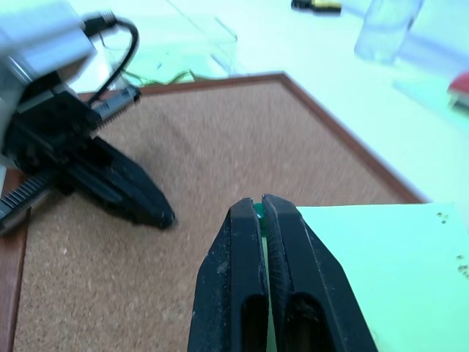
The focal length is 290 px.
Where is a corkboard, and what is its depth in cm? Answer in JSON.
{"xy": [110, 284], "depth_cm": 15.9}
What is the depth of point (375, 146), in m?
0.295
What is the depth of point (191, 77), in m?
0.340
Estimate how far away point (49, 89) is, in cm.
16.0
